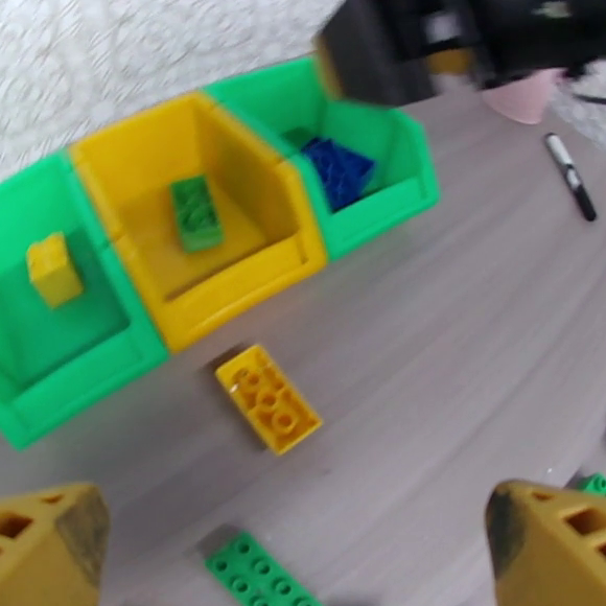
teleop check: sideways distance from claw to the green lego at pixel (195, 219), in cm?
Left by 6.9 centimeters.
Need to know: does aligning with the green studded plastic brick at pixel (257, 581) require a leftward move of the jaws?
Yes.
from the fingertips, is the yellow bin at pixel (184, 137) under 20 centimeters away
No.
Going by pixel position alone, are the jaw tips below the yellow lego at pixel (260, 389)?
Yes.
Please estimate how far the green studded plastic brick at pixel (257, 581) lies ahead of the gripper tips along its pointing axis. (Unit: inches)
1.9 inches.
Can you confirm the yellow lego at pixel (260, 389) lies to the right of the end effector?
No.
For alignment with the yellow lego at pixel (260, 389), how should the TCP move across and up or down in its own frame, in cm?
Left by 1.7 centimeters, then down by 8.0 centimeters.
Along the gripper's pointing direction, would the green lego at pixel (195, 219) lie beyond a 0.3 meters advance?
No.
